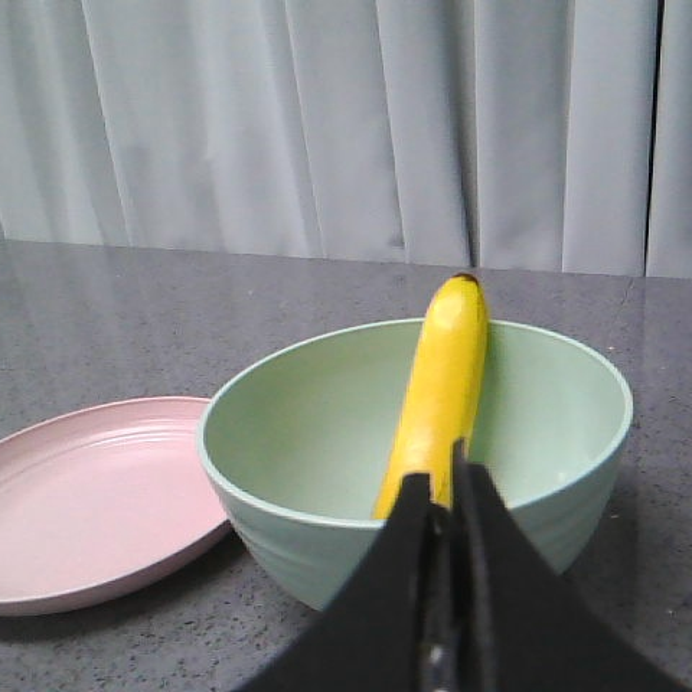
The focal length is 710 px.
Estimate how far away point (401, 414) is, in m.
0.384
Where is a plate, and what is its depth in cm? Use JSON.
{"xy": [97, 500], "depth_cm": 43.5}
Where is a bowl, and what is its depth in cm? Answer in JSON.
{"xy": [296, 433], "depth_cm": 39.2}
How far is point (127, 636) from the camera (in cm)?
33.8
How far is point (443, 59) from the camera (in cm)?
76.3
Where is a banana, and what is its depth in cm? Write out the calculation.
Position in the image: (446, 378)
Edges: (407, 392), (476, 410)
Size in the image = √((476 - 407)² + (410 - 392)²) = 71 px
True size ≈ 3.8 cm
Distance = focal length × true size / size in the image = 710 × 3.8 / 71 = 38.0 cm
